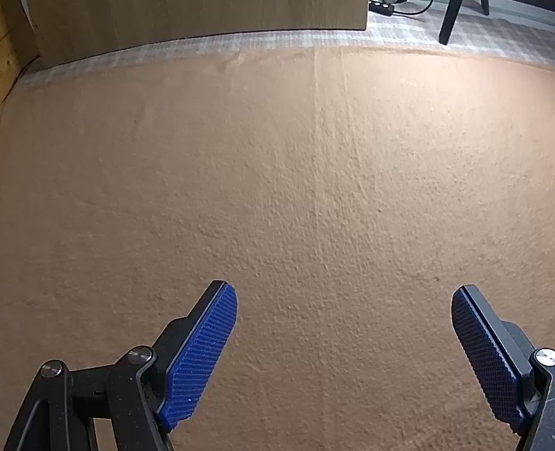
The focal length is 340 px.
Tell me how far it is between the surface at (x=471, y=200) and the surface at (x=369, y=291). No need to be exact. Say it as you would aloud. twelve centimetres
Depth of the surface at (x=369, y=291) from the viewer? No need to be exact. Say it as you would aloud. twenty-three centimetres
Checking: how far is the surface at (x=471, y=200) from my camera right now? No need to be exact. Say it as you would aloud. twenty-six centimetres
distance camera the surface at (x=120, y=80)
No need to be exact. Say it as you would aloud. thirty-nine centimetres
